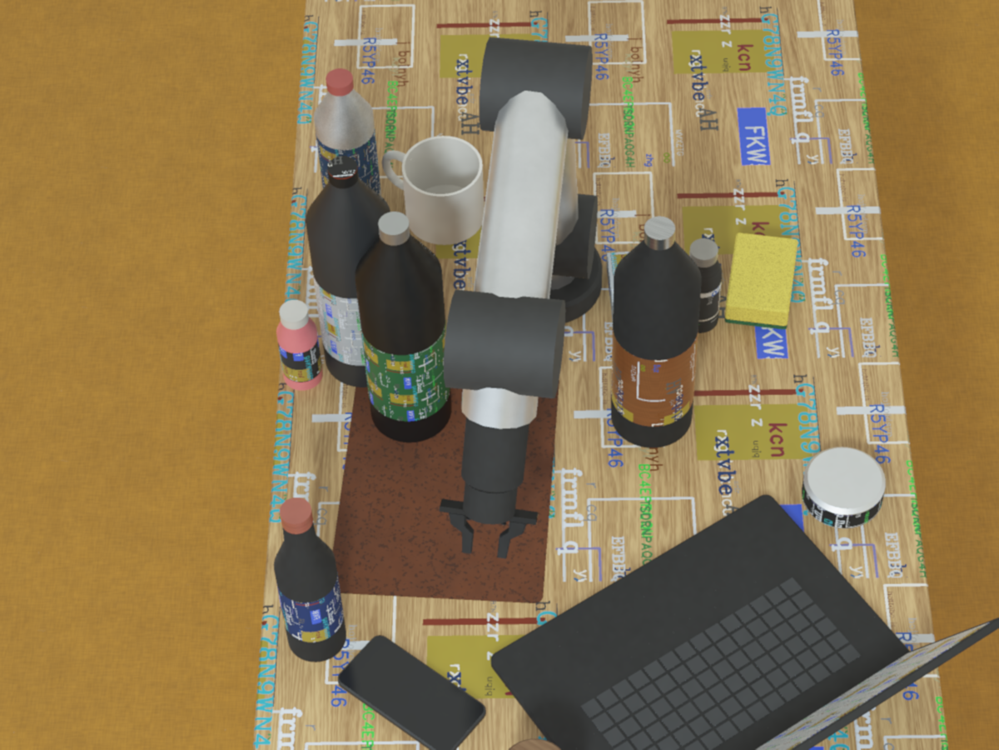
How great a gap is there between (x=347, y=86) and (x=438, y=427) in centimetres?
38.8

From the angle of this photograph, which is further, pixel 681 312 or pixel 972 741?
pixel 972 741

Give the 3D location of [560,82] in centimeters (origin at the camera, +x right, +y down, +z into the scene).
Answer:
(5.9, -28.1, 227.2)

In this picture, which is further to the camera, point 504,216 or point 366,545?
point 366,545

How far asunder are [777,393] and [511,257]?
19.40 inches

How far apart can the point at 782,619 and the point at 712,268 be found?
0.399 metres

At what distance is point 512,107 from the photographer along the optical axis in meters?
2.274

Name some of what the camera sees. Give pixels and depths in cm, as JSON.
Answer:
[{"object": "bottle", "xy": [336, 262], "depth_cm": 241.1}, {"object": "phone", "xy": [411, 695], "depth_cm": 234.2}]

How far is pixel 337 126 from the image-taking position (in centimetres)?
261.1

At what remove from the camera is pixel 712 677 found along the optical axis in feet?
7.677

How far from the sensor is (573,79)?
7.453ft

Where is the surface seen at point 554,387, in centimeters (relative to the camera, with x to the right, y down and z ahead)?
(5.1, 1.1, 217.3)

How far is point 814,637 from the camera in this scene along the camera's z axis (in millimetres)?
2364

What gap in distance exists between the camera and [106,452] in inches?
132.15

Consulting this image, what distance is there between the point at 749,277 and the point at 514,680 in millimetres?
559

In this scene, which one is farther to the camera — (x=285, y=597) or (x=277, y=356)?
(x=277, y=356)

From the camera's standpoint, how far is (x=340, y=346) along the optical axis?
99.53 inches

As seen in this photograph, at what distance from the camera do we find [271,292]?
352.4cm
